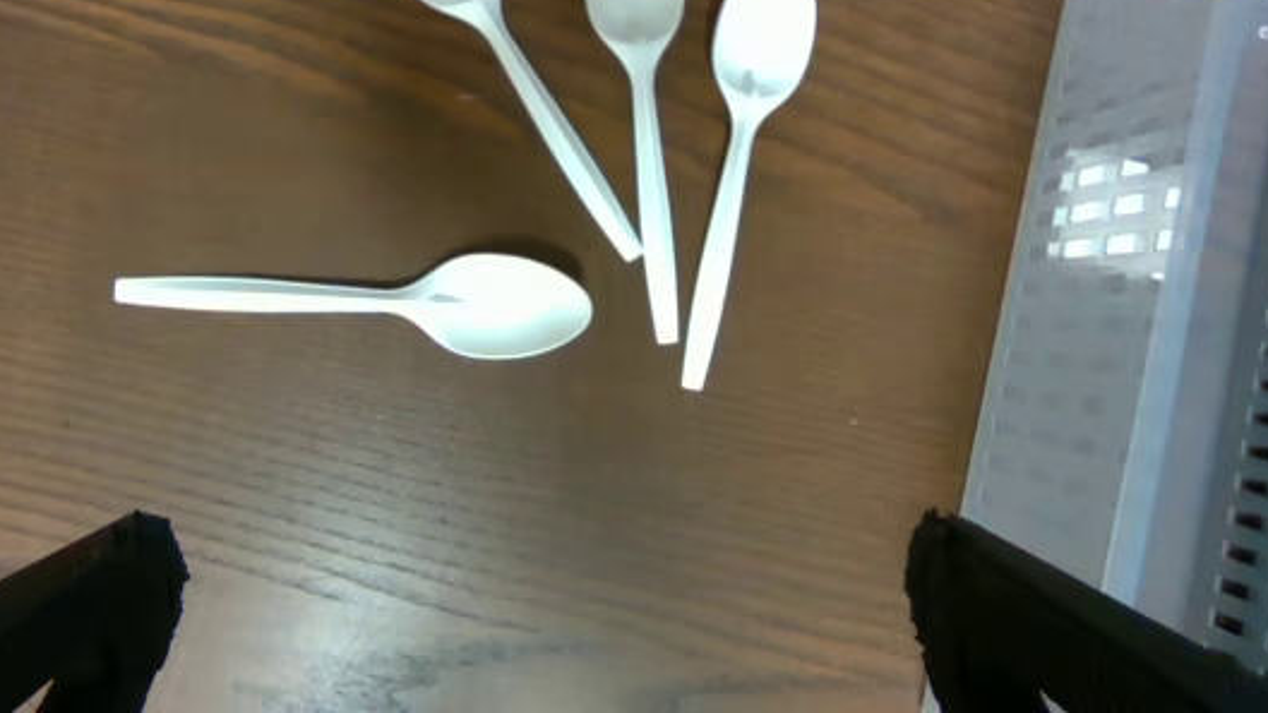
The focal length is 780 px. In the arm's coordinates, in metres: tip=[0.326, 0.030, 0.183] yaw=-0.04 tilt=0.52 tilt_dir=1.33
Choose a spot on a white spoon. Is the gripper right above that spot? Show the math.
White spoon: pixel (500, 308)
Where the gripper would land: (472, 400)
Gap right in the picture ≈ 0.009 m
Gap up in the picture ≈ 0.034 m
Picture right, in the arm's axes = (cos(yaw), sin(yaw)) = (cos(-0.04), sin(-0.04)) = (0.999, -0.040)
Picture up, in the arm's axes = (-sin(yaw), cos(yaw)) = (0.040, 0.999)
Move = gap right × picture right + gap up × picture up = 0.009 × (0.999, -0.040) + 0.034 × (0.040, 0.999) = (0.010, 0.034) m
Goal = tip + move = (0.326, 0.030) + (0.010, 0.034) = (0.336, 0.064) m
Length of the move = √(0.010² + 0.034²) = 0.035 m
Lined up (within 0.02 m)? 0.035 ≥ 0.02, so no
